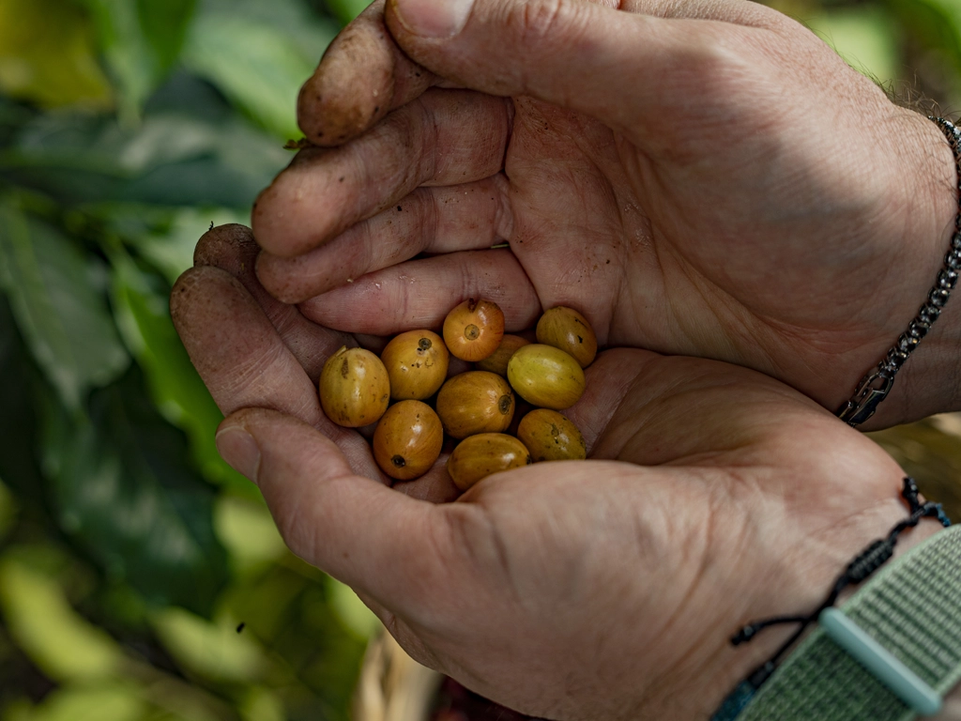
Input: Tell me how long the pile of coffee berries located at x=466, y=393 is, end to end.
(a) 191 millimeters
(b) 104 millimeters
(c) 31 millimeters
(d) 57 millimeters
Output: d
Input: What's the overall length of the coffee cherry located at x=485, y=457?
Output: 17 millimeters
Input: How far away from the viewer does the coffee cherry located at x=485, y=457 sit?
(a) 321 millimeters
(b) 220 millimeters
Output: b
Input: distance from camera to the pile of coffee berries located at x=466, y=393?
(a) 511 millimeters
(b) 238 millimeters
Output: b
